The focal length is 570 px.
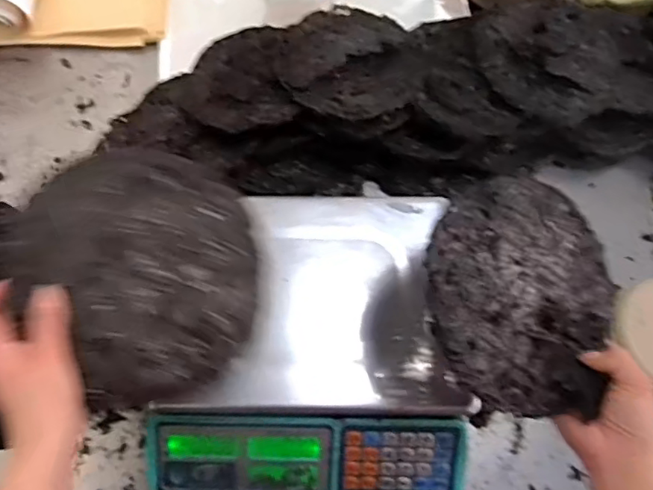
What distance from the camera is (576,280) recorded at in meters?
0.542

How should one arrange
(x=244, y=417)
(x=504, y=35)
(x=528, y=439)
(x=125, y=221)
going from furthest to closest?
(x=504, y=35) > (x=528, y=439) > (x=244, y=417) > (x=125, y=221)

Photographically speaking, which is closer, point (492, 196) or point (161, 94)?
point (492, 196)

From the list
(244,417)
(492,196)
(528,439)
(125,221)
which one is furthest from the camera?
(528,439)

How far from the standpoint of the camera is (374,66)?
759mm

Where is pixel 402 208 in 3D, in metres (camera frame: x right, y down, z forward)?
(0.079, -0.040, 0.634)

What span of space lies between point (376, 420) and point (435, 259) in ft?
0.645

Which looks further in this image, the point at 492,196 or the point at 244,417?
the point at 244,417

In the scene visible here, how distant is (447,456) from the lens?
595mm

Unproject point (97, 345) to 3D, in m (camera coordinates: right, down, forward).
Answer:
(-0.168, 0.074, 0.394)

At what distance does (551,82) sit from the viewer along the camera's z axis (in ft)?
2.630

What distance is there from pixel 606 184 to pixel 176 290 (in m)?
0.699

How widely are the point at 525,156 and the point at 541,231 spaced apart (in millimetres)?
341

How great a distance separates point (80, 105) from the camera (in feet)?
2.619

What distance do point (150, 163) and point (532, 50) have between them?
0.571m

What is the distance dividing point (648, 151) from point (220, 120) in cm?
62.0

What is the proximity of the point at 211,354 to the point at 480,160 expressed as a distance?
20.97 inches

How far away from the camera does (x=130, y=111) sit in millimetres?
784

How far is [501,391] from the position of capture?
0.482m

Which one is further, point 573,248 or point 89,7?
point 89,7

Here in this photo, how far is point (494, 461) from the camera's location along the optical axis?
0.723m

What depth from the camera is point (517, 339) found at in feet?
1.639

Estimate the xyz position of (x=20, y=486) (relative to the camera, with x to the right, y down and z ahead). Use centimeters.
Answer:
(-19.9, 15.8, 34.1)
